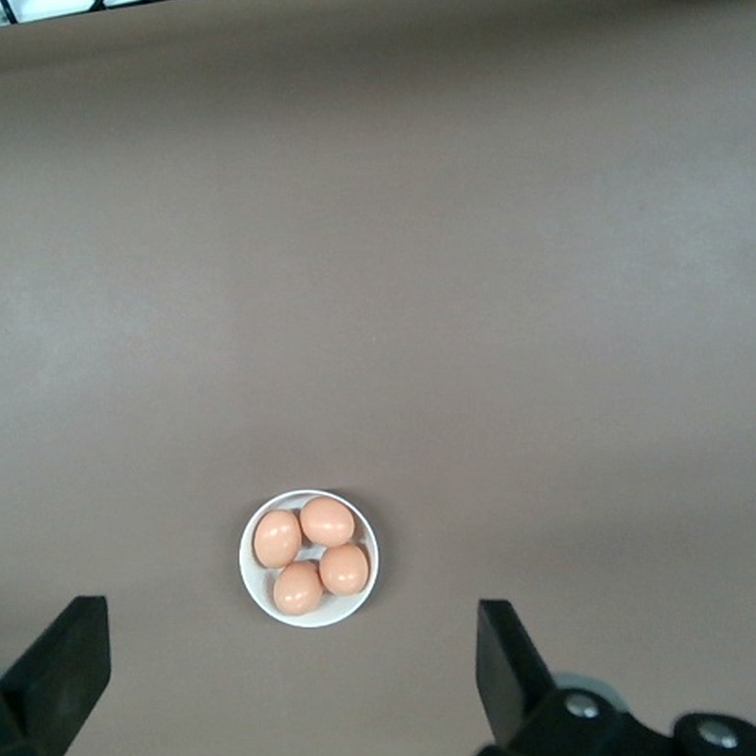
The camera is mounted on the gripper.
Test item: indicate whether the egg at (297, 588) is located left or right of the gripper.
left
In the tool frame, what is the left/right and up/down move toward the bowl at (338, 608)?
right: 1.3 cm, down: 17.6 cm
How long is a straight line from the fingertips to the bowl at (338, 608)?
40.1 cm
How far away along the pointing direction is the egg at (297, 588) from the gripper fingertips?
35.3 cm
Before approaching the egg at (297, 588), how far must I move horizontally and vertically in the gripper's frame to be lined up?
left: 2.2 cm, down: 15.5 cm
